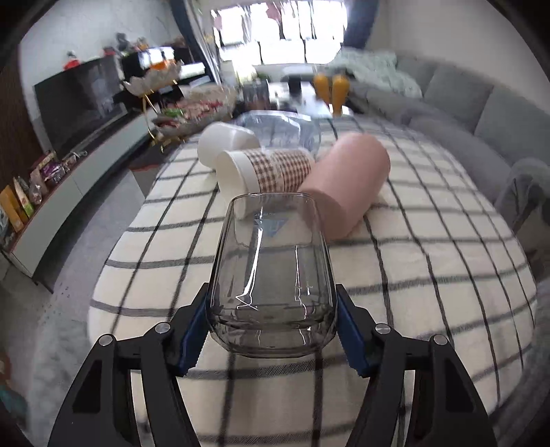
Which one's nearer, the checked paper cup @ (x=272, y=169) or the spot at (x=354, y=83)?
The checked paper cup @ (x=272, y=169).
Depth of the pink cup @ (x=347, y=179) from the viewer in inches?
6.6 inches.
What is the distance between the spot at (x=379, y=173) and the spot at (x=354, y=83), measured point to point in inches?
84.3 inches.
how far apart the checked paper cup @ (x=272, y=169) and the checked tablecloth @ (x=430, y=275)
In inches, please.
7.2 inches.
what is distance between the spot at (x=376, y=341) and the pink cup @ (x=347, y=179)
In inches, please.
5.3 inches.
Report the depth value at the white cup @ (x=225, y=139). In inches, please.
9.5 inches.
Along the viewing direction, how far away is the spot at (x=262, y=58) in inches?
130.6 inches.
